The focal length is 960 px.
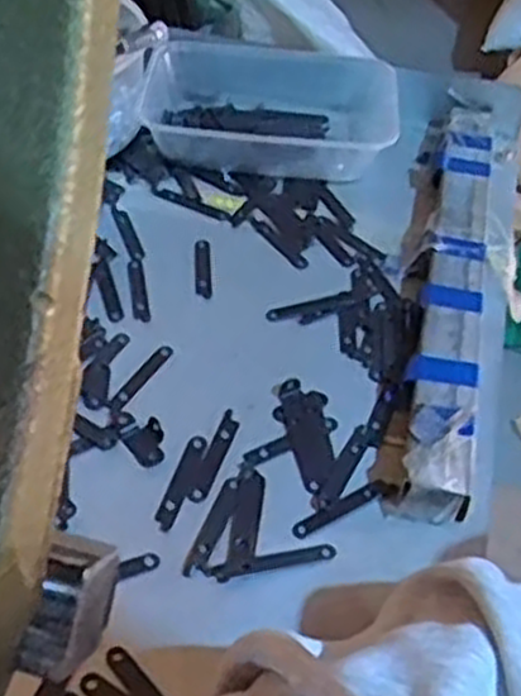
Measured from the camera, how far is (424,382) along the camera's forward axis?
17.98 inches

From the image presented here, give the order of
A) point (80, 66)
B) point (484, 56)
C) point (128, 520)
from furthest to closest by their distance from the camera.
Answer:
point (484, 56)
point (128, 520)
point (80, 66)

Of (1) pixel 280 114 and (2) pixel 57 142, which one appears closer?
(2) pixel 57 142

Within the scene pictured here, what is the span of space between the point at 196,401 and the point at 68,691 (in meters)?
0.150

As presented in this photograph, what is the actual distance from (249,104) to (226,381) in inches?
10.97

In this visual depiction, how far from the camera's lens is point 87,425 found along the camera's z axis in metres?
0.445

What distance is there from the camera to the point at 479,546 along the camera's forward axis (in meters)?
0.423

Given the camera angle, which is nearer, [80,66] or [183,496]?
[80,66]

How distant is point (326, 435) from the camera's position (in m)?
0.453

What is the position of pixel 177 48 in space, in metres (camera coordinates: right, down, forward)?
(-0.056, -0.203, 0.648)

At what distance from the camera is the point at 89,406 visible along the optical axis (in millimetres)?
452

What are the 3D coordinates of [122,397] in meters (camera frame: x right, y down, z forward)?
(-0.067, 0.024, 0.461)

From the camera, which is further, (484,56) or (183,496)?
(484,56)

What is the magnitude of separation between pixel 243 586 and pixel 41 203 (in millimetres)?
278

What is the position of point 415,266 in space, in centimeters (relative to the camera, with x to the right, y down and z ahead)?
(8.8, -4.6, 54.7)

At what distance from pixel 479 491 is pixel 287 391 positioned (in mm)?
103

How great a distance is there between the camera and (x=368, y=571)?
404 millimetres

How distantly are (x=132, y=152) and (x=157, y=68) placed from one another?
0.068 metres

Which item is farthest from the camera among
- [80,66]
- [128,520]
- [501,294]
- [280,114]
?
[280,114]

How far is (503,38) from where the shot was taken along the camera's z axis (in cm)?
234.8

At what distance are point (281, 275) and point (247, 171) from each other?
9.6 cm

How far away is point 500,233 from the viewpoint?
0.581 metres

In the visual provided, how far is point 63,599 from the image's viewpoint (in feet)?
0.528
